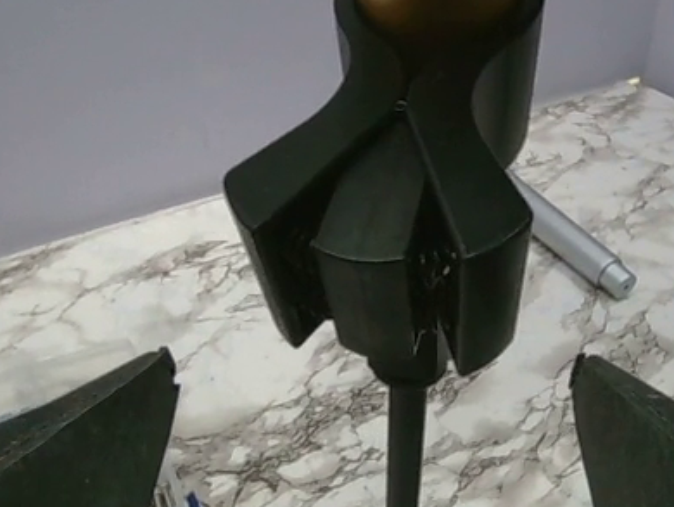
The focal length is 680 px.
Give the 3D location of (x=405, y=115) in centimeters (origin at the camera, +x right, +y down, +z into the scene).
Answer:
(1.3, -2.6, 13.0)

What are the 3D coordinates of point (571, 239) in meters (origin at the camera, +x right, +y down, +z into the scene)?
(0.212, -0.013, 0.598)

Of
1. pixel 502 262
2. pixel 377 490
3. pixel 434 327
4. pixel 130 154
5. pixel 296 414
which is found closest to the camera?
pixel 502 262

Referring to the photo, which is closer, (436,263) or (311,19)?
(436,263)

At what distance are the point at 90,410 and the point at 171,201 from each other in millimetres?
605

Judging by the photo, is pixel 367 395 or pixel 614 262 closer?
pixel 367 395

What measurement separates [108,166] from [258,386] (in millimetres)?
279

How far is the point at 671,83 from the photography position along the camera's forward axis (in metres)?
0.96

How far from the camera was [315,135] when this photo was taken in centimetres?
12.9

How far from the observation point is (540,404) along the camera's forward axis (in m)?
0.48

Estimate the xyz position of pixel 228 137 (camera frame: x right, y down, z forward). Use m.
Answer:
(-0.107, -0.115, 0.698)

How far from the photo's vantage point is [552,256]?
61.9cm

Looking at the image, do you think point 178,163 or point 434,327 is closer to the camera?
point 434,327

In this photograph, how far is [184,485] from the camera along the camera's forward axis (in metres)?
0.43

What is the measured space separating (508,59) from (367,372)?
0.39m

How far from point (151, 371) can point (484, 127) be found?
0.08 metres

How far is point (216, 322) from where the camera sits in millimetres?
556

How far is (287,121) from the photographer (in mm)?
724

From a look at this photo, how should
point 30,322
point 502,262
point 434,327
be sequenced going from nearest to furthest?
point 502,262 < point 434,327 < point 30,322

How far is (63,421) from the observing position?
10.8 cm

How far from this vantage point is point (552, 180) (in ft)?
2.41

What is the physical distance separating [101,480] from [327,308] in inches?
2.06

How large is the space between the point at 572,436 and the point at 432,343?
0.36 m
